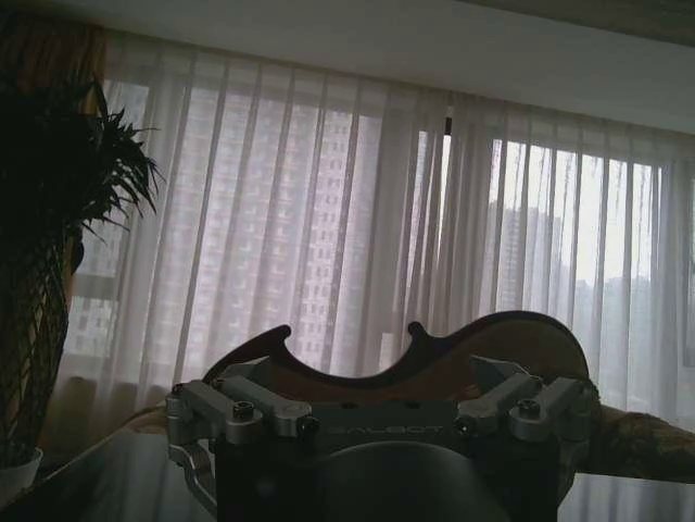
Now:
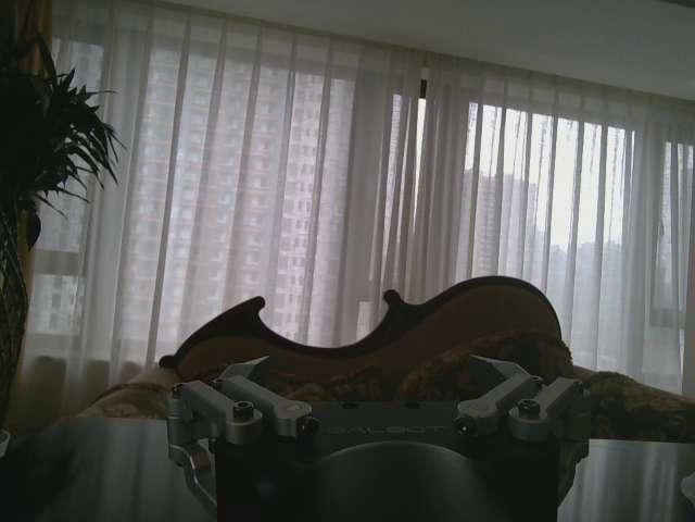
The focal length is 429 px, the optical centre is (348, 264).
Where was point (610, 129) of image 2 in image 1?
[636, 166]
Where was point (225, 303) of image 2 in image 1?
[250, 331]
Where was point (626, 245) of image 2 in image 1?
[655, 282]
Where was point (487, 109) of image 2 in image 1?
[511, 146]
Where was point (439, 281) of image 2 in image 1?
[462, 315]
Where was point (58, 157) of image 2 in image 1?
[104, 188]
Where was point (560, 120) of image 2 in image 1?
[585, 156]
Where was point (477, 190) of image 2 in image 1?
[501, 225]
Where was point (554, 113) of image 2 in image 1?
[578, 150]
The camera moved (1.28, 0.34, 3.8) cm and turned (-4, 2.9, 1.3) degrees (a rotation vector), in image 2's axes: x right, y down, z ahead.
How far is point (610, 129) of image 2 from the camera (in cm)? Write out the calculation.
Same point in image 1: (636, 166)
Lens distortion: small
With the camera's turn undone = (636, 166) rotated by (4, -2.9, -1.3) degrees = (608, 131)
Disparity in x = 608 - 610 = -2 px, too small to triangulate
Depth ≈ 261.7 cm
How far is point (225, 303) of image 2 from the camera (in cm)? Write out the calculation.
Same point in image 1: (250, 331)
Lens distortion: small
With the camera's turn undone = (250, 331) rotated by (4, -2.9, -1.3) degrees = (229, 304)
Disparity in x = 229 - 225 = 4 px, too small to triangulate
Depth ≈ 217.8 cm
